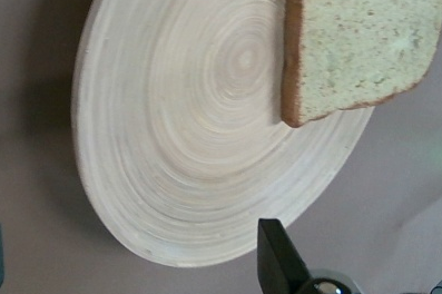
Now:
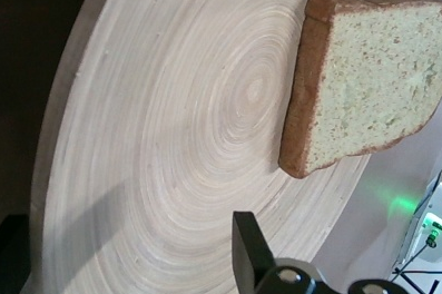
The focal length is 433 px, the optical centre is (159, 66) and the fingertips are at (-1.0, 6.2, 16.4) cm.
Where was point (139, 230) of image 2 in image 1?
[155, 155]
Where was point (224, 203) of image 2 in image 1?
[230, 145]
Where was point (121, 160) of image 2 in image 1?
[134, 106]
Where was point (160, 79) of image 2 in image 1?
[157, 53]
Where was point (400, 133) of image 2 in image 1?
[392, 90]
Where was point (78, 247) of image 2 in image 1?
[105, 156]
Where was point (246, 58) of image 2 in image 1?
[233, 35]
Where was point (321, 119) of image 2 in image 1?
[307, 80]
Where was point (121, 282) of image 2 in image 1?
[143, 187]
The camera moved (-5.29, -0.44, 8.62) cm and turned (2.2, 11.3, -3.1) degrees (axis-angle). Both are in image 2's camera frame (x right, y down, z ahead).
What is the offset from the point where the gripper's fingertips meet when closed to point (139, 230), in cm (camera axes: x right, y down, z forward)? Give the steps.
In image 1: (155, 155)
Lens distortion: small
Corrected for the turn = (155, 155) rotated by (-2.2, -11.3, 3.1) degrees = (62, 172)
Shift in x = 62 - 139 = -77 px
Pixels from centre = 62 - 159 = -97 px
Depth = (focal length × move right - pixels from centre × move ahead) / shift = (433 × (-5.29) - (-97) × 8.62) / (-77) = (-2290.57 - (-836.14)) / (-77) = -1454.43 / (-77) = 18.9 cm
Right of the camera = (x - centre x) × depth / focal length = (139 - 159) × 18.9 / 433 = -0.9 cm
Down from the camera = (y - centre y) × depth / focal length = (230 - 66) × 18.9 / 433 = 7.2 cm
From the fingertips = (right, down, depth) - fingertips = (-0.9, 7.2, 18.9) - (-1.0, 6.2, 16.4) = (0.1, 1.0, 2.5) cm
Between the fingers? no
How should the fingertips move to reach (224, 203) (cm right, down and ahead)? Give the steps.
In image 1: (230, 145)
Lens distortion: small
Corrected for the turn = (230, 145) rotated by (-2.2, -11.3, 3.1) degrees = (139, 163)
Shift in x = 139 - 224 = -85 px
Pixels from centre = 139 - 159 = -20 px
Depth = (focal length × move right - pixels from centre × move ahead) / shift = (433 × (-5.29) - (-20) × 8.62) / (-85) = (-2290.57 - (-172.4)) / (-85) = -2118.17 / (-85) = 24.9 cm
Right of the camera = (x - centre x) × depth / focal length = (224 - 159) × 24.9 / 433 = 3.7 cm
Down from the camera = (y - centre y) × depth / focal length = (203 - 66) × 24.9 / 433 = 7.9 cm
From the fingertips = (right, down, depth) - fingertips = (3.7, 7.9, 24.9) - (-1.0, 6.2, 16.4) = (4.7, 1.7, 8.5) cm
Between the fingers? no
